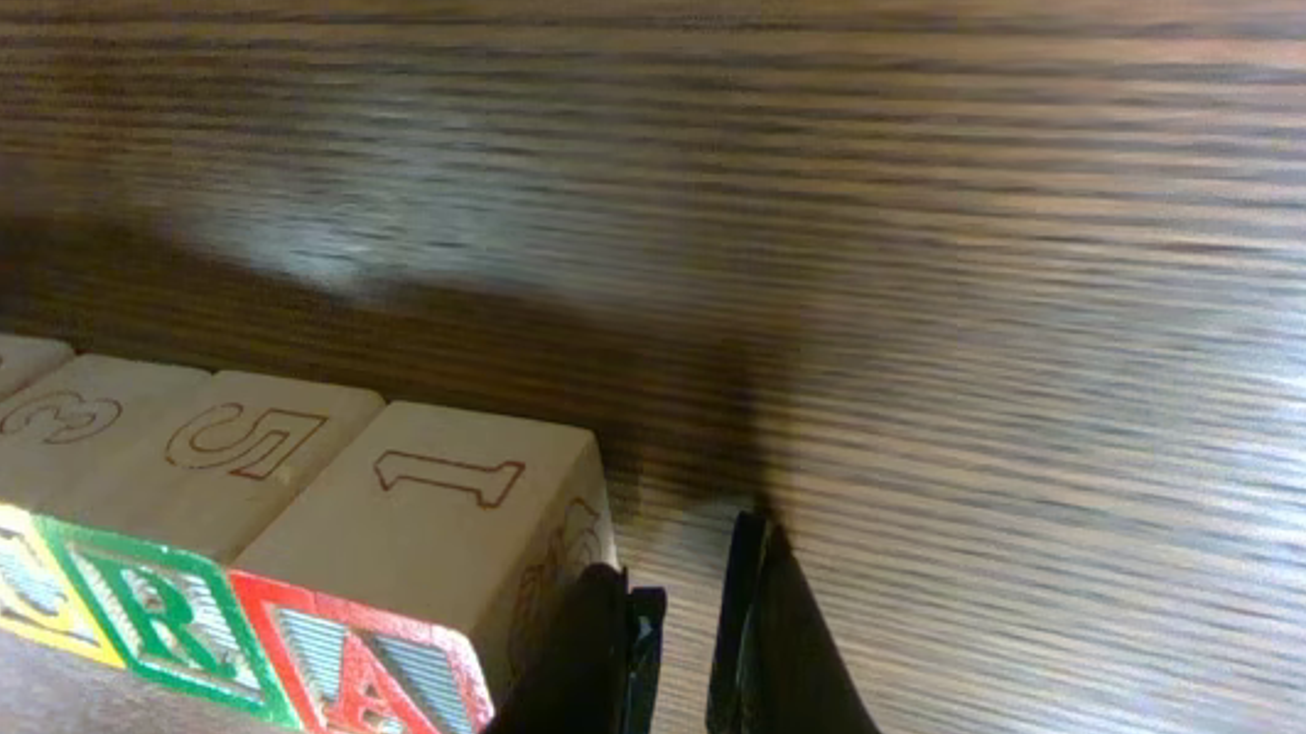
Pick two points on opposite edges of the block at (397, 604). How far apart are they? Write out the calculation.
Real span: about 4.7 cm
Edge pixels: (295, 707), (573, 429)
Span in the image = sqrt((573 - 295)^2 + (707 - 429)^2) = 393 px
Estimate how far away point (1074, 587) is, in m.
0.085
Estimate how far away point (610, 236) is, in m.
0.083
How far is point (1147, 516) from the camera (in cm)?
7.7
